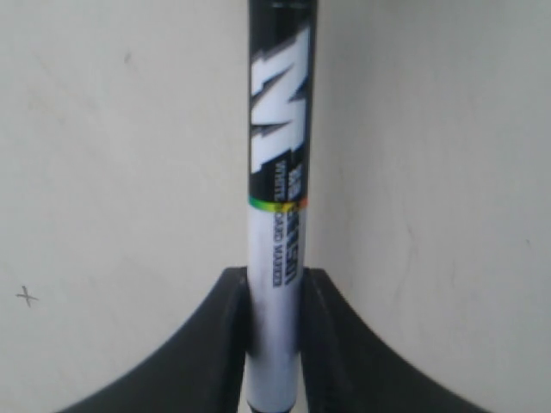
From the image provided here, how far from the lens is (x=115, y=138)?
0.14m

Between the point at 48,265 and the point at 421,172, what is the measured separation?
0.14m

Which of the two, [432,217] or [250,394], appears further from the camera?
[432,217]

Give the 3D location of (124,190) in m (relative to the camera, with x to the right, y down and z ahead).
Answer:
(-0.051, 0.001, 0.146)

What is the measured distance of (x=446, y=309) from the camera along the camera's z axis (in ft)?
0.49

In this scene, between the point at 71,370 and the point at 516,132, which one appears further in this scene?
the point at 71,370

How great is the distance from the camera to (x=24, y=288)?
16.6cm

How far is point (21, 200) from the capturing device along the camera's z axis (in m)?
0.15

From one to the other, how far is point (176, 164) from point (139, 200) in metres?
0.02

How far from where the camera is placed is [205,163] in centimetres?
13.9

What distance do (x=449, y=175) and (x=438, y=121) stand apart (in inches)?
0.69

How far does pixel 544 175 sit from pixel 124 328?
0.516 feet

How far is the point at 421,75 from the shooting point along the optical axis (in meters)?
0.12

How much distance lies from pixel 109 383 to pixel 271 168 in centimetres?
14.1

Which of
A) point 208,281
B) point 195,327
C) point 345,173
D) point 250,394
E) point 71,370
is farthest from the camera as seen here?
point 71,370

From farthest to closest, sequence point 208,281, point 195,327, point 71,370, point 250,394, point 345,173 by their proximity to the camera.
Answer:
point 71,370 → point 208,281 → point 345,173 → point 250,394 → point 195,327

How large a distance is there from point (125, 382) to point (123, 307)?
106 millimetres

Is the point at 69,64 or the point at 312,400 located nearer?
the point at 312,400

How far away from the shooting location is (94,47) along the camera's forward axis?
0.13 meters

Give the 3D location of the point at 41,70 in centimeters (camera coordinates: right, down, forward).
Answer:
(-7.2, -3.6, 13.3)

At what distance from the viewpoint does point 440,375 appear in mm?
160

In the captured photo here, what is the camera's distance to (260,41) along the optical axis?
84 mm

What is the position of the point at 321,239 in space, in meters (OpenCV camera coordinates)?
(0.016, 0.018, 0.145)
